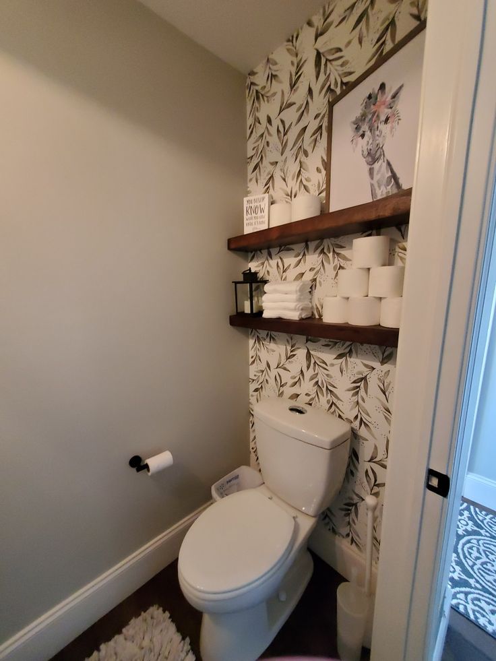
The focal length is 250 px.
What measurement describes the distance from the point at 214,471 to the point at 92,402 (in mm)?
816

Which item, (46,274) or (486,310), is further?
(46,274)

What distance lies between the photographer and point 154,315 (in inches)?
45.1

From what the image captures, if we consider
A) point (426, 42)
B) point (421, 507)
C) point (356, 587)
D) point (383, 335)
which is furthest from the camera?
point (356, 587)

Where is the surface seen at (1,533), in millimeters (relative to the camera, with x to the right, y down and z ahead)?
(-847, 695, 863)

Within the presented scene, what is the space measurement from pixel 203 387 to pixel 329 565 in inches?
44.1

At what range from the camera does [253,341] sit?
153 cm

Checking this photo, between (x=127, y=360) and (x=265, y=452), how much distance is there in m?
0.77

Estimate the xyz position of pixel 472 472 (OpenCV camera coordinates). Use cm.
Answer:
(150, 95, 168)

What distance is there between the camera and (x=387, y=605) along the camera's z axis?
70 centimetres

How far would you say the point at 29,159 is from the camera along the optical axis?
83 centimetres

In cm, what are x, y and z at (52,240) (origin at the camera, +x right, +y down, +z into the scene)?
(-69, -32, 89)

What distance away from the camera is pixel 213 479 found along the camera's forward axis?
1463mm

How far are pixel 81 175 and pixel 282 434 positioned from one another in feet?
4.24

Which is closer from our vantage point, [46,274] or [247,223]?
[46,274]

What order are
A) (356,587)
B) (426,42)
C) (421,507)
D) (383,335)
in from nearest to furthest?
(426,42)
(421,507)
(383,335)
(356,587)

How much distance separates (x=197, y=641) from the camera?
101 centimetres

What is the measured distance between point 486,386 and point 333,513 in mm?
1197

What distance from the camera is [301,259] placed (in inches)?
48.8

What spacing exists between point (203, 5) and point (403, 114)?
0.90 m

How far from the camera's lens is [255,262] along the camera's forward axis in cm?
146

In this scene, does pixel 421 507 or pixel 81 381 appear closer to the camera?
pixel 421 507

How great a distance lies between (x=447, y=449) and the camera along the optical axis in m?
0.56
